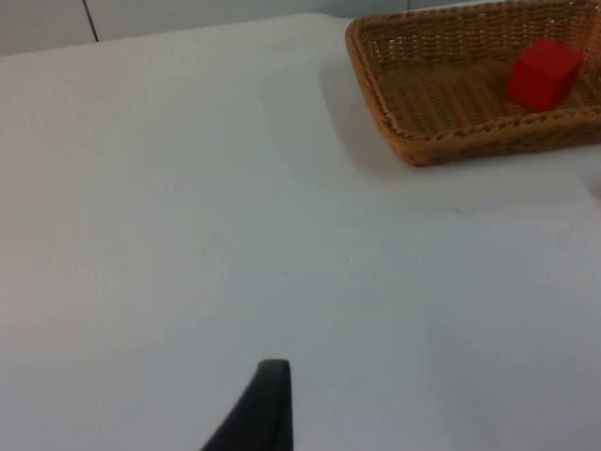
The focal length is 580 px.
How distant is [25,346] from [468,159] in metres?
0.424

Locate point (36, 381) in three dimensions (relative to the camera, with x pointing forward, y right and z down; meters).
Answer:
(0.426, -0.190, 0.113)

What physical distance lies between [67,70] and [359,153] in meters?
0.361

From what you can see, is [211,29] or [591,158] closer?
[591,158]

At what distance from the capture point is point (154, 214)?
21.00 inches

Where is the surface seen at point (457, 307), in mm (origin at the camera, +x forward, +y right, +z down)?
(462, 124, 65)

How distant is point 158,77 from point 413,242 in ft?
1.183

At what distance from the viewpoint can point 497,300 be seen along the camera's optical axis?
1.529 feet

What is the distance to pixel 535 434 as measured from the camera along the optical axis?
394mm

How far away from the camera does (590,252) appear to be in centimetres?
49.6

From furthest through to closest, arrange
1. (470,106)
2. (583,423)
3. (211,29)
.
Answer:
(211,29) → (470,106) → (583,423)

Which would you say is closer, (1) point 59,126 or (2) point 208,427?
(2) point 208,427

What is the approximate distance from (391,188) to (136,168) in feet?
0.814

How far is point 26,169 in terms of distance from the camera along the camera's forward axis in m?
0.576

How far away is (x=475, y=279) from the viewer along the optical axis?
480mm

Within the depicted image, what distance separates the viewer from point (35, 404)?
0.414 metres

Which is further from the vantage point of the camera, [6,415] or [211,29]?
[211,29]

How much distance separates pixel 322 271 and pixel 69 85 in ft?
1.266

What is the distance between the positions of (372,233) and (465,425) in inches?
7.12

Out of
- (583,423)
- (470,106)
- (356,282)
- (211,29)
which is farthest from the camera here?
(211,29)

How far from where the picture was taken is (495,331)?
1.466 ft

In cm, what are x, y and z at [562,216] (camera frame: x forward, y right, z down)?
(52.3, 23.4, -0.8)

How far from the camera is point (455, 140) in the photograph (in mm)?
520
